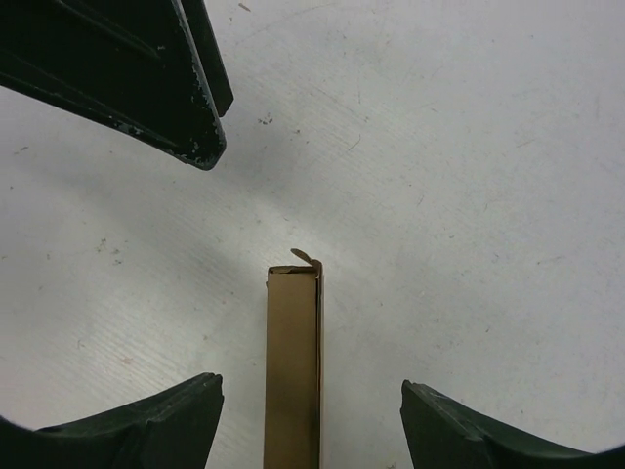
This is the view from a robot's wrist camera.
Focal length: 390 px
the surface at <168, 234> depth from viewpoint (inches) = 10.6
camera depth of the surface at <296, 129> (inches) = 11.7
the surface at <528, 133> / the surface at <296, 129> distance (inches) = 7.5
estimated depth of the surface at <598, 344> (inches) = 10.8
